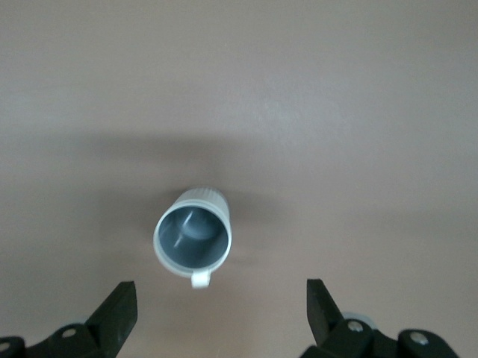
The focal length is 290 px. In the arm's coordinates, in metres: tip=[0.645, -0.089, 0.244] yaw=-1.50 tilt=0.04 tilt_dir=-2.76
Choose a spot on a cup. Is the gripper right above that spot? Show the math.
Cup: pixel (193, 234)
Going straight down, the gripper lands at: (229, 197)
Offset right in the picture ≈ -0.052 m
Offset up in the picture ≈ -0.051 m
Picture right, in the arm's axes = (cos(yaw), sin(yaw)) = (cos(-1.50), sin(-1.50)) = (0.071, -0.997)
Picture up, in the arm's axes = (-sin(yaw), cos(yaw)) = (0.997, 0.071)
Move = offset right * picture right + offset up * picture up = -0.052 * (0.071, -0.997) + (-0.051) * (0.997, 0.071) = (-0.055, 0.048) m
New position = tip + move = (0.645, -0.089) + (-0.055, 0.048) = (0.590, -0.041) m
Distance to move = sqrt((-0.055)^2 + 0.048^2) = 0.073 m
Lined up (within 0.02 m)? 0.073 >= 0.02, so no
